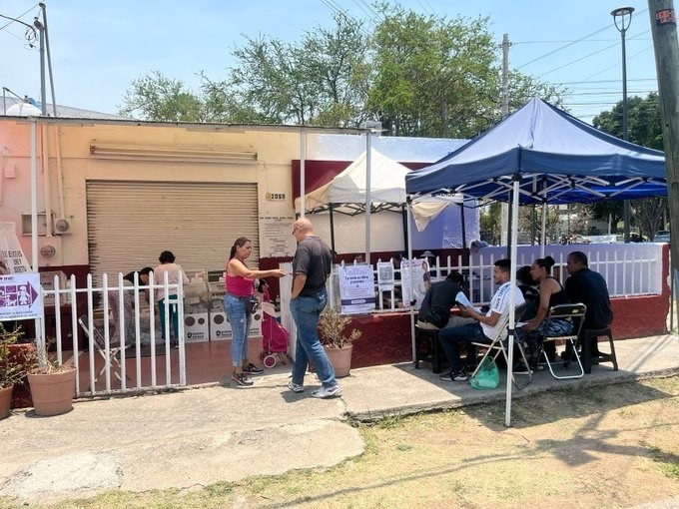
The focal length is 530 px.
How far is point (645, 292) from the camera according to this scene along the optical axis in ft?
26.5

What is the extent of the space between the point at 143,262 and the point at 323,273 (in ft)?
15.9

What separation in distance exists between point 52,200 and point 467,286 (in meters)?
6.58

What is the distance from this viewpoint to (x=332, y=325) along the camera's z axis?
600cm

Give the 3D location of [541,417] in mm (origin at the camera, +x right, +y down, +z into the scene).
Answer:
(1908, 1541, 5012)

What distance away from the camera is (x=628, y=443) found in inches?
173

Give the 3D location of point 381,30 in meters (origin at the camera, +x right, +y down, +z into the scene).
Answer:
(2.01, -10.62, 25.17)

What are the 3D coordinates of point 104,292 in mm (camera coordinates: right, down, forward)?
(-2364, 387, 5340)

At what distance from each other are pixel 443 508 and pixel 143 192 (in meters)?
7.33

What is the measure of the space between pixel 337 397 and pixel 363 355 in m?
1.24

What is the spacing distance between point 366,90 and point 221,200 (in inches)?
699

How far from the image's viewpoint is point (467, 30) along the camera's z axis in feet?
82.2

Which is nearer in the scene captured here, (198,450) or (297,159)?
(198,450)

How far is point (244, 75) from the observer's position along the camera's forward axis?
25.6 m

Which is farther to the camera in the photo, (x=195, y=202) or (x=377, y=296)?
(x=195, y=202)

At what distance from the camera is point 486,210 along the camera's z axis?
19219 mm

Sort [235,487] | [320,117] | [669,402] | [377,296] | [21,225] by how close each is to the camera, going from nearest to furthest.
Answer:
[235,487]
[669,402]
[377,296]
[21,225]
[320,117]

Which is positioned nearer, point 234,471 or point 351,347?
point 234,471

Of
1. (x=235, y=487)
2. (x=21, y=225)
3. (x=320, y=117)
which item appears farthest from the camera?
(x=320, y=117)

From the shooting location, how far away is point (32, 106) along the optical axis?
884 cm

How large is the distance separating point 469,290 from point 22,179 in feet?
23.1

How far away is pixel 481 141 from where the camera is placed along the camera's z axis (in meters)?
6.06

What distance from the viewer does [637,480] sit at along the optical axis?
3.73 meters
